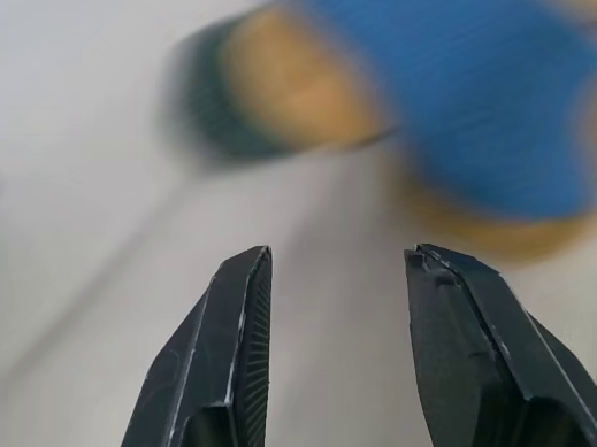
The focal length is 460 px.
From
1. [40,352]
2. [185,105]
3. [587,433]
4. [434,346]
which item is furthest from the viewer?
[185,105]

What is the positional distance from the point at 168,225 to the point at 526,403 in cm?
12.8

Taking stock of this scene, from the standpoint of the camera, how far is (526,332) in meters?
0.064

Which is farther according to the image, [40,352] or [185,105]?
[185,105]

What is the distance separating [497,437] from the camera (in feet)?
0.197

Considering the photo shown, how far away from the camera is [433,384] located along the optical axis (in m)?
0.077

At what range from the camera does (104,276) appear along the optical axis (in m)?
0.152

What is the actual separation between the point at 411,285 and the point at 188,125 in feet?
0.396

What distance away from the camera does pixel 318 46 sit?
0.171 m

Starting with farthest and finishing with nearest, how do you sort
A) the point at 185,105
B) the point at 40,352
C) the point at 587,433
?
the point at 185,105 > the point at 40,352 > the point at 587,433

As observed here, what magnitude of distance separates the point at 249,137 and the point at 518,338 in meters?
0.123

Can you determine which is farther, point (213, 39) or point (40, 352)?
point (213, 39)

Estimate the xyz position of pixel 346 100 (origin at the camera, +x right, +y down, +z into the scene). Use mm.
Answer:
(17, -44, 159)

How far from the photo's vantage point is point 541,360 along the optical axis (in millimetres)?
60

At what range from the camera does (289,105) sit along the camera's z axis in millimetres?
163

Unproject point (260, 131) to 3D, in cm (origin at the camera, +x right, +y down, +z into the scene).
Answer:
(-1.4, -3.3, 16.4)

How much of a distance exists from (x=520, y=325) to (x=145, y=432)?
52mm

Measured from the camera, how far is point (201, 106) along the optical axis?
181mm

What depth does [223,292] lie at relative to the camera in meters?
0.074

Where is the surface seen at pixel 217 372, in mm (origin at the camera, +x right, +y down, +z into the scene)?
(-11, 20, 61)

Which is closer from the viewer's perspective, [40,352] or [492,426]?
[492,426]

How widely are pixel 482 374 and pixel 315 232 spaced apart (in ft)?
0.301
